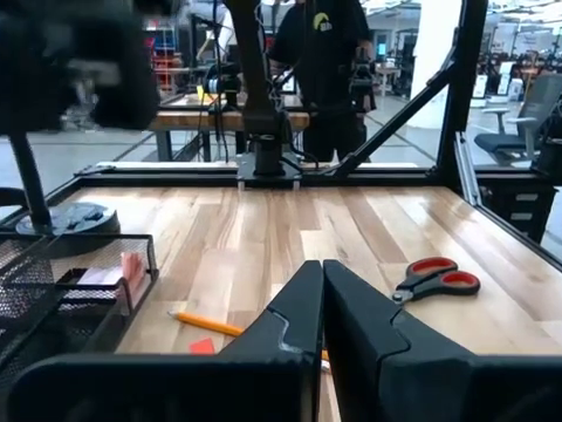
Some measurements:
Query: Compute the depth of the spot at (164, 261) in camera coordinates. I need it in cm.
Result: 48.2
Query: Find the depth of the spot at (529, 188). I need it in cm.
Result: 76.8
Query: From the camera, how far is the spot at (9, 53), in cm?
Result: 18.4
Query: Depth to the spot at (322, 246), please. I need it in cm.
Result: 52.0
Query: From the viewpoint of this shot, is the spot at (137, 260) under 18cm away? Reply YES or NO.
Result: NO
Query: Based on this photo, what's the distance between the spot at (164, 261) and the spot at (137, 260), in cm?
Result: 6.1
